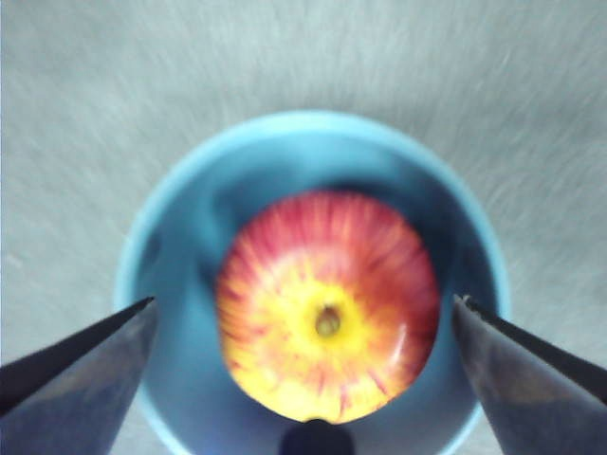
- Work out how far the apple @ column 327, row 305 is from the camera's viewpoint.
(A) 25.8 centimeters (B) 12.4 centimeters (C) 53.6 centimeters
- B
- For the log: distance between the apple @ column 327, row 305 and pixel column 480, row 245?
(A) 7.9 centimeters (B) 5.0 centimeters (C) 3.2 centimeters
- B
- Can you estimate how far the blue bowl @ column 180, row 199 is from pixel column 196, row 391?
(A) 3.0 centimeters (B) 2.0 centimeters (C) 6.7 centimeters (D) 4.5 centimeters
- C
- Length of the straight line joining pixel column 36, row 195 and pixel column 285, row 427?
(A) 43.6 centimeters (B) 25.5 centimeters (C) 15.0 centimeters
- C
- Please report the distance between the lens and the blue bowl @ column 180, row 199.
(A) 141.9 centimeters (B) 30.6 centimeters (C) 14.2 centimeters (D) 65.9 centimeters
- C
